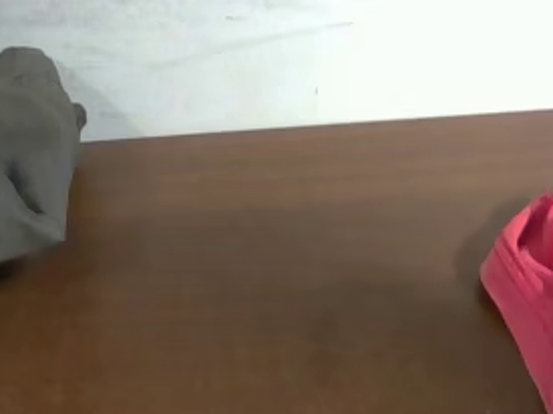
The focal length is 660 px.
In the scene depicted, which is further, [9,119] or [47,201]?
[9,119]

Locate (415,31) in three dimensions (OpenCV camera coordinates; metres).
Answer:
(0.120, -0.156, 0.616)

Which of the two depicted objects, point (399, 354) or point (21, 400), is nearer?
point (21, 400)

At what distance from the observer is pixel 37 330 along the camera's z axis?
0.366 metres

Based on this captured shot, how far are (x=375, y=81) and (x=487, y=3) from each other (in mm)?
113

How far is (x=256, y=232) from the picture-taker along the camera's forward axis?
1.541ft

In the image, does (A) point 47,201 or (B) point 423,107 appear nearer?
(A) point 47,201

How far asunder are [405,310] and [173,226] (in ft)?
0.572

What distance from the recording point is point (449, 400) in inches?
13.23

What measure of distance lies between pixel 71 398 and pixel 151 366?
47mm

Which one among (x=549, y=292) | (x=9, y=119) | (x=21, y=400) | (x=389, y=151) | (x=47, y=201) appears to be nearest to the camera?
(x=21, y=400)

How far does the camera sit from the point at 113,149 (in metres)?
0.589

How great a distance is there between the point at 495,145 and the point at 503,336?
0.843 ft

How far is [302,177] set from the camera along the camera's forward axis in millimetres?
543

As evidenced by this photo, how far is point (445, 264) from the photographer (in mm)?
441

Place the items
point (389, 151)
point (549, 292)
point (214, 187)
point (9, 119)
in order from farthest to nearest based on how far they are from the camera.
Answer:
point (389, 151) > point (214, 187) > point (9, 119) > point (549, 292)

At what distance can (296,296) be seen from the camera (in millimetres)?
407

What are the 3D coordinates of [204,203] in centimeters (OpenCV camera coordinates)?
(-5.7, -0.2, 50.4)

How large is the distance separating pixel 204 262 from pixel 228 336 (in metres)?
0.077

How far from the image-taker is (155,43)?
579mm

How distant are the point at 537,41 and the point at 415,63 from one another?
11.0 cm

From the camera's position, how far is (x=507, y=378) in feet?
1.157

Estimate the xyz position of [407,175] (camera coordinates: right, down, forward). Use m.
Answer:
(0.101, -0.024, 0.548)
